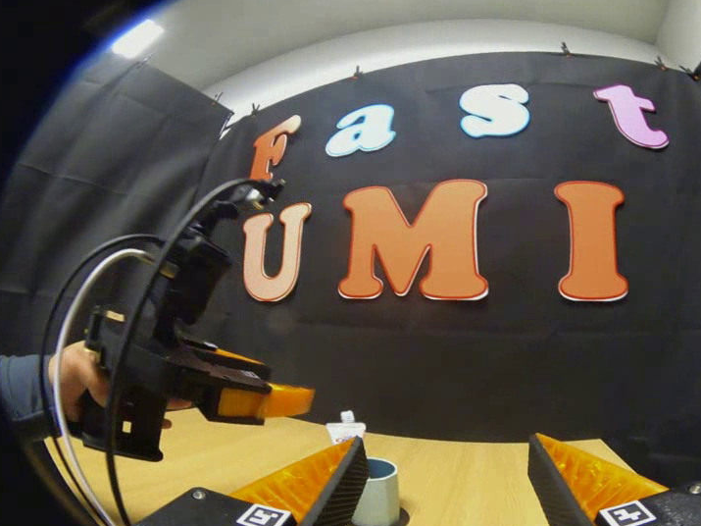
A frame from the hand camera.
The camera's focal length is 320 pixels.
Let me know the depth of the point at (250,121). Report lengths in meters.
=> 1.239
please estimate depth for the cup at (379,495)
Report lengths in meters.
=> 0.271
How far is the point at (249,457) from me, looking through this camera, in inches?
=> 18.2
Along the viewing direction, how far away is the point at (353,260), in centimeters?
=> 76.1
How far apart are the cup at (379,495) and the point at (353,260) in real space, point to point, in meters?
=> 0.577
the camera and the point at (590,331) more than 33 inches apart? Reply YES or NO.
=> NO
